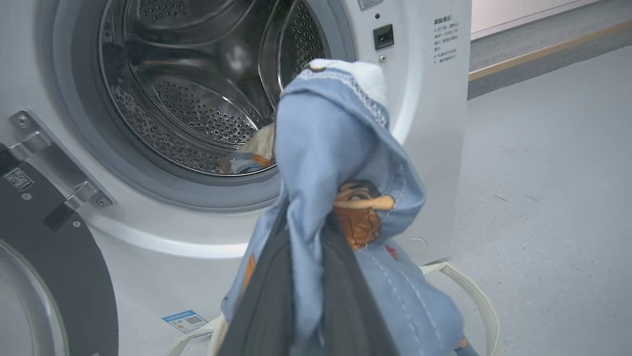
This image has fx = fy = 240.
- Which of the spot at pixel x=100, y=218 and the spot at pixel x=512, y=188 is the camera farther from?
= spot at pixel x=512, y=188
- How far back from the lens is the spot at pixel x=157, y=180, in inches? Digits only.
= 12.8
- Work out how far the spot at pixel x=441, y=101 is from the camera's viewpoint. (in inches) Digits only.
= 11.9
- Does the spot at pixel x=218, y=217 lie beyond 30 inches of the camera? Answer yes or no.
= No.
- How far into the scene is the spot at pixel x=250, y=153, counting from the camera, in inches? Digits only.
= 17.0
